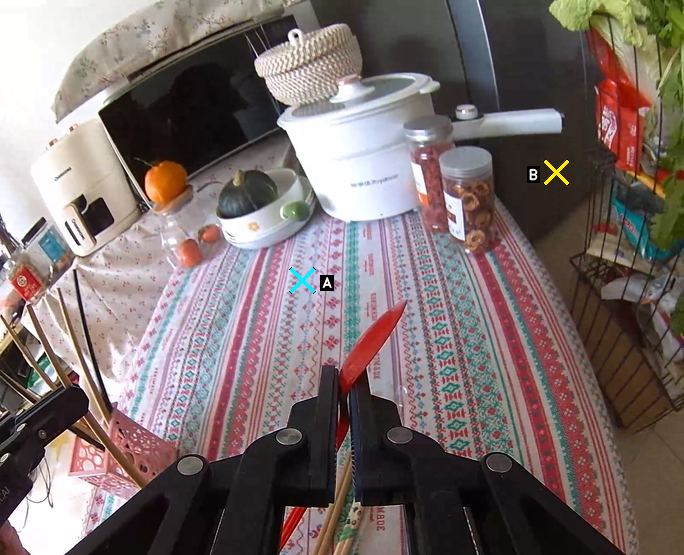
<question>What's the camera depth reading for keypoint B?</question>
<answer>62.8 cm</answer>
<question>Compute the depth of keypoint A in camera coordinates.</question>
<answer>43.1 cm</answer>
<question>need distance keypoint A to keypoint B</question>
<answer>68.5 cm</answer>
